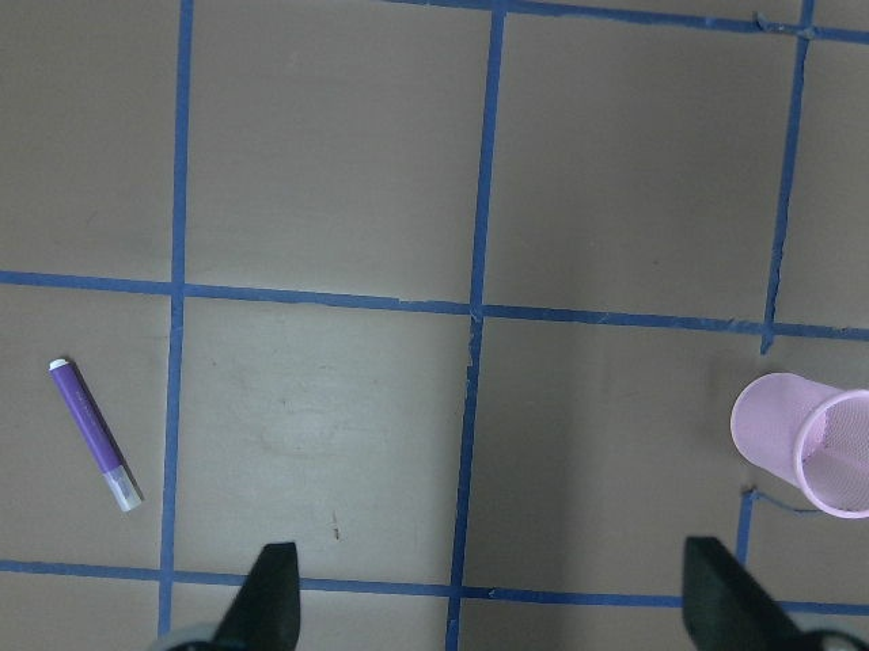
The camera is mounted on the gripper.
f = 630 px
How far is the pink cup from the end effector fingertips in centimetres? Digits only.
=> 35.2
